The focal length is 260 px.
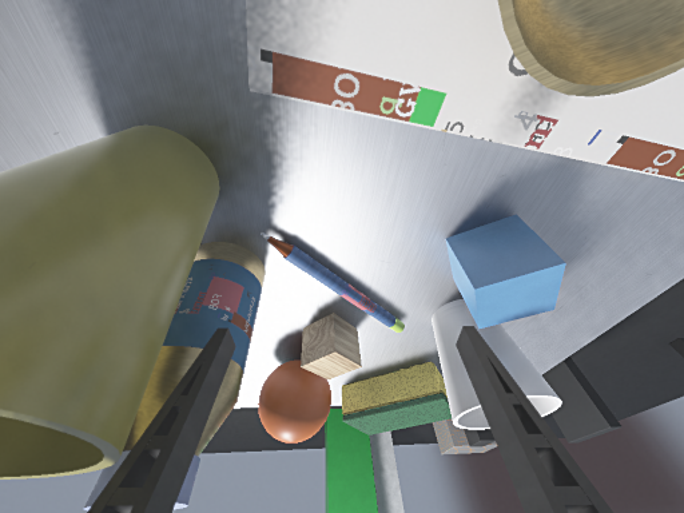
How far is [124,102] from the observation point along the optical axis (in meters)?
0.104

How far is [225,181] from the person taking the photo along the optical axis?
0.128 meters

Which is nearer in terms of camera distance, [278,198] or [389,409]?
[278,198]

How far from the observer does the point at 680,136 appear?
114mm

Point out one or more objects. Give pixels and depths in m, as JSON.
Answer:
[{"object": "pen", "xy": [334, 282], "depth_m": 0.170}, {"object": "block", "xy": [505, 271], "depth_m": 0.131}, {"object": "sponge", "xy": [396, 400], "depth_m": 0.268}, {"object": "ball", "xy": [294, 402], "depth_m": 0.209}, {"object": "bottle", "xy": [198, 314], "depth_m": 0.116}, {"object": "cup", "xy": [91, 291], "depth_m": 0.053}]

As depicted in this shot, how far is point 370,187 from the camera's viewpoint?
5.33 inches

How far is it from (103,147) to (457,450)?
283.8 centimetres

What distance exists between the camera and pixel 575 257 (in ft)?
0.593

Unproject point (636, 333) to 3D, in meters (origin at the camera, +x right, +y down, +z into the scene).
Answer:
(2.211, 0.576, 1.928)

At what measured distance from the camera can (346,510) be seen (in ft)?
6.904

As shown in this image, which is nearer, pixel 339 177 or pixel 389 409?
pixel 339 177

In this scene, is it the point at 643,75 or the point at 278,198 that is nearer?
the point at 643,75

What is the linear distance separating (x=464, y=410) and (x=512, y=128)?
0.509 feet

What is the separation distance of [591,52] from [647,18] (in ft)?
0.057

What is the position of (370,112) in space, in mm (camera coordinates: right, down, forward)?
(11, -56, 100)

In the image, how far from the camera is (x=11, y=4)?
8.4cm

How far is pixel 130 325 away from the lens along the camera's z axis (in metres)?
0.059

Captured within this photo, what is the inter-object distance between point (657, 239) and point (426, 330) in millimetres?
169
